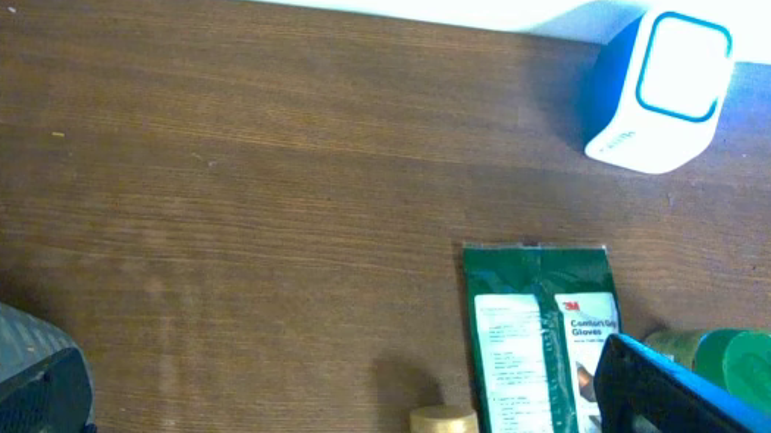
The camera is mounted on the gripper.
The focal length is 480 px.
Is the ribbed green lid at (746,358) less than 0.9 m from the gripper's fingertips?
yes

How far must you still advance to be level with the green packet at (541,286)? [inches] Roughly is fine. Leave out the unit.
10

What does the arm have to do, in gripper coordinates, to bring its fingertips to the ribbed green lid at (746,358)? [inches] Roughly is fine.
11 right; 7 down; 7 forward

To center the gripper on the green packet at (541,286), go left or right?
right

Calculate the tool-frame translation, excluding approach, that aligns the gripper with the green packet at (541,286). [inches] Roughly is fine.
7 right; 7 down

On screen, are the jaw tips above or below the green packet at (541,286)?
below

